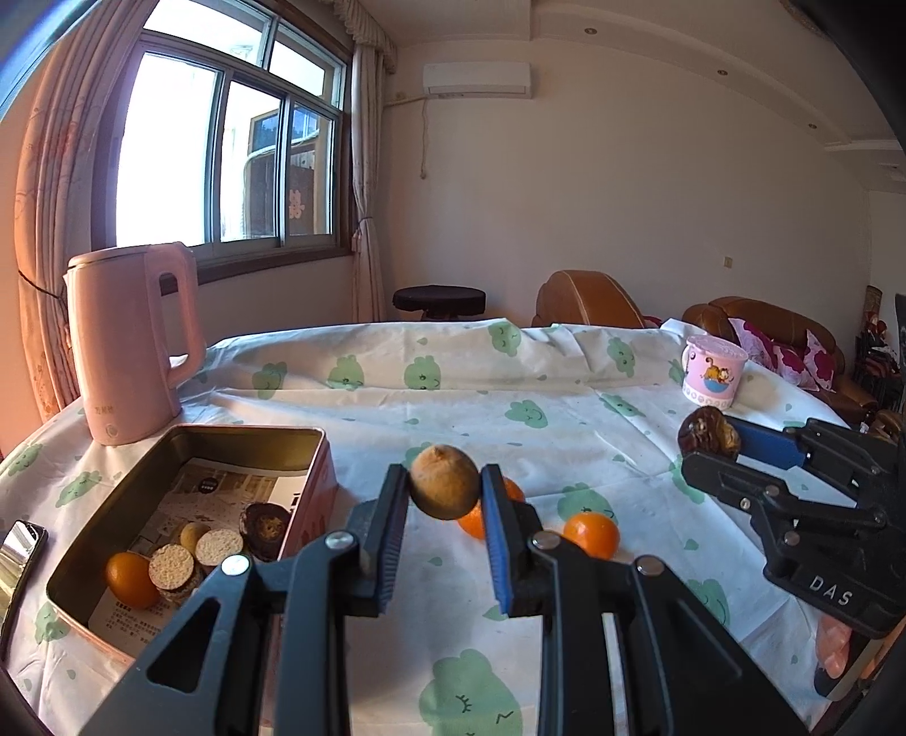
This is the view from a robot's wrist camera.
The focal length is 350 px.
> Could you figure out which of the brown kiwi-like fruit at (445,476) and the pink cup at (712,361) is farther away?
the pink cup
